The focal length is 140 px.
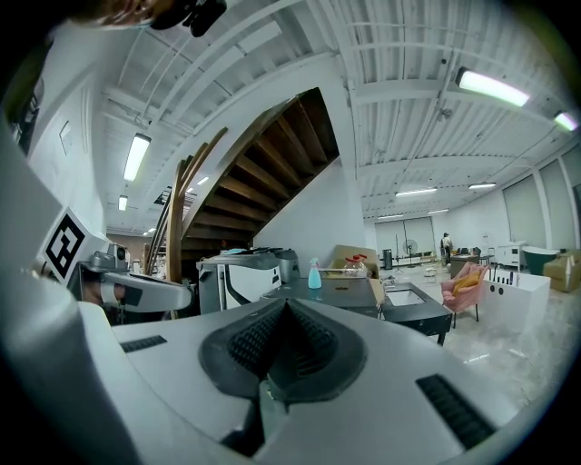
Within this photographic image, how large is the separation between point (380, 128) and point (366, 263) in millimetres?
1978

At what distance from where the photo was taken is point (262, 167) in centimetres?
162.3

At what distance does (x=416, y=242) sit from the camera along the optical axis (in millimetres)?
4407

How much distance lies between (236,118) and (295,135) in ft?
2.353

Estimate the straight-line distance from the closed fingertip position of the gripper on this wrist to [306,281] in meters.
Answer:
0.992

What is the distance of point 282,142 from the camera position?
1.390 meters

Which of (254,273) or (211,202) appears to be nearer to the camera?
(254,273)

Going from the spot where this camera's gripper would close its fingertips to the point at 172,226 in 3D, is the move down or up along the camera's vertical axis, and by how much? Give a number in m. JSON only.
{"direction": "up", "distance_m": 0.080}

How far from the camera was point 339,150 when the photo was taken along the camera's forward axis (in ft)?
5.693

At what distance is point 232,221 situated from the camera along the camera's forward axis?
197.6 centimetres

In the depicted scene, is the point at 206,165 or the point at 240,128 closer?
the point at 240,128

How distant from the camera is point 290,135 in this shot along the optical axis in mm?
1334

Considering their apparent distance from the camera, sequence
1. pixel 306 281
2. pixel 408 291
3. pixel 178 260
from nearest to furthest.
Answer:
1. pixel 306 281
2. pixel 408 291
3. pixel 178 260

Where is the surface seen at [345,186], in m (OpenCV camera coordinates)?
(0.912, -0.697, 2.098)

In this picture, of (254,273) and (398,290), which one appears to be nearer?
(254,273)

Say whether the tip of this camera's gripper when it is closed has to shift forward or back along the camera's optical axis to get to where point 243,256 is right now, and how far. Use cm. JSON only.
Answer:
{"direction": "forward", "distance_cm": 94.8}

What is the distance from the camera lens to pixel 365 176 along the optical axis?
258.4 cm

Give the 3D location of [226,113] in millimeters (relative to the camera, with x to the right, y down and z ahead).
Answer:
(-622, -1121, 1015)

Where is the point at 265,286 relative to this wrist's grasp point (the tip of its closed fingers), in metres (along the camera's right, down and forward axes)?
(-0.186, 0.398, 0.893)

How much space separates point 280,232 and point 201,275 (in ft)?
5.008

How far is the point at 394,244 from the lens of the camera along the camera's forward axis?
4.945 meters

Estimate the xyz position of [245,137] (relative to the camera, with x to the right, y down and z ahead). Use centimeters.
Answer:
(-42.7, -87.2, 112.0)

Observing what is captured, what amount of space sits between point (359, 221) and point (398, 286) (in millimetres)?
1339

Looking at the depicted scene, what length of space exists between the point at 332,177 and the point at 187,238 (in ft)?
8.081

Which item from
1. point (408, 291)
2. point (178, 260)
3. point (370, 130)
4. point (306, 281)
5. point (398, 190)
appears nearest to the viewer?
point (306, 281)

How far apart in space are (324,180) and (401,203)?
4140 mm

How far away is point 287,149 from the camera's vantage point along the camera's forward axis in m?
1.515
